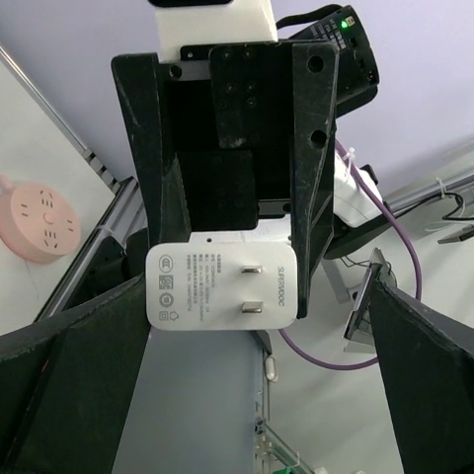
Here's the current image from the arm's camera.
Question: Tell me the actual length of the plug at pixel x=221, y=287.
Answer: about 5.3 cm

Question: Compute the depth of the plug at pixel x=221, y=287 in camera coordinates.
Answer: about 13.6 cm

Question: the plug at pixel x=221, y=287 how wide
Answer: about 3.1 cm

